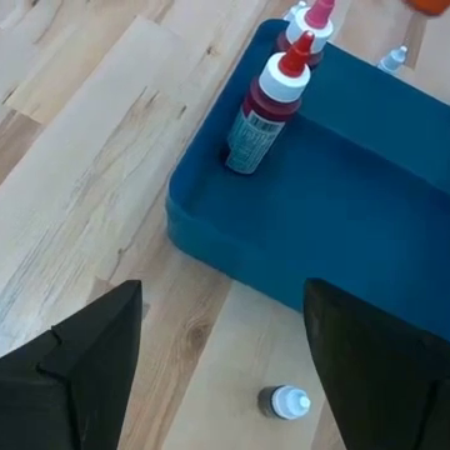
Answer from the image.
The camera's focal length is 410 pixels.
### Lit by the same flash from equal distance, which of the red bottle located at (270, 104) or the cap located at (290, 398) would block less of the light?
the cap

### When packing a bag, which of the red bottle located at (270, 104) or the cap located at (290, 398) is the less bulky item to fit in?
the cap

